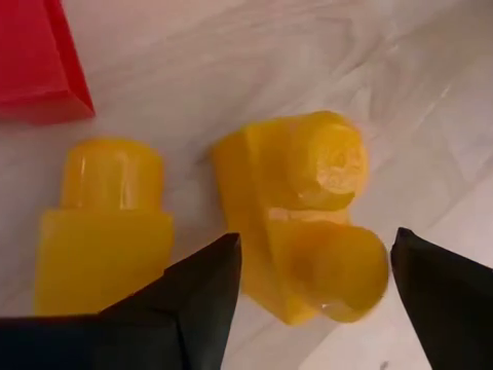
To move the red block at (9,51) farther from the frame's centre, would a right or left pan of the camera help? Answer: Right.
If the aim is to nudge the two-stud yellow block at (302,210) so it ends up nearer the red block at (9,51), should the gripper contact the two-stud yellow block at (302,210) on its left or right side from the camera's perspective? Answer: Right.
